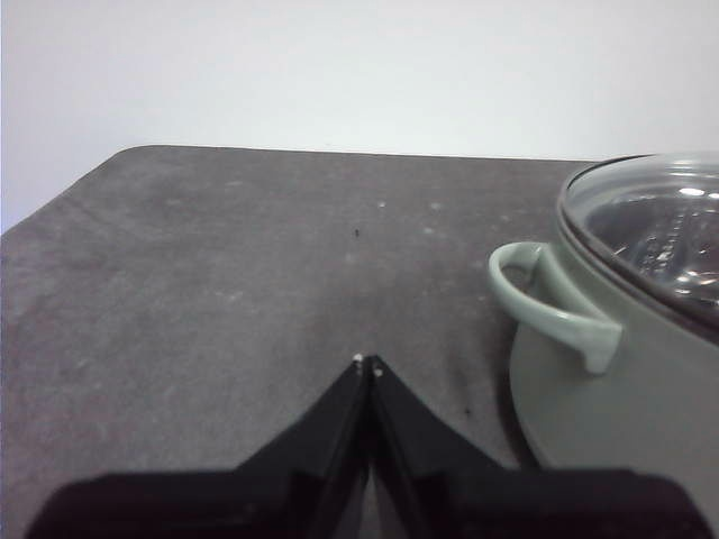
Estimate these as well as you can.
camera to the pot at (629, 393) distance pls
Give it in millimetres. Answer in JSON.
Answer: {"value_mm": 195}
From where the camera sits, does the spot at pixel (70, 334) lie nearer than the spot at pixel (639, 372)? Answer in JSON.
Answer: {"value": false}
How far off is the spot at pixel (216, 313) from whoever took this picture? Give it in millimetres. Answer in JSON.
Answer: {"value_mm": 395}
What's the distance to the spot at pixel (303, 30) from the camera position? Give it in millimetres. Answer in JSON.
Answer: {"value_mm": 702}
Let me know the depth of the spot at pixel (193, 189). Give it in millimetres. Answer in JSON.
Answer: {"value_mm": 619}
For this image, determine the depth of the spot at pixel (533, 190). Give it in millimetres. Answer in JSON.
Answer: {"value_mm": 641}
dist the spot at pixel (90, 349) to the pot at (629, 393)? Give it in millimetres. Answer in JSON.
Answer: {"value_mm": 331}
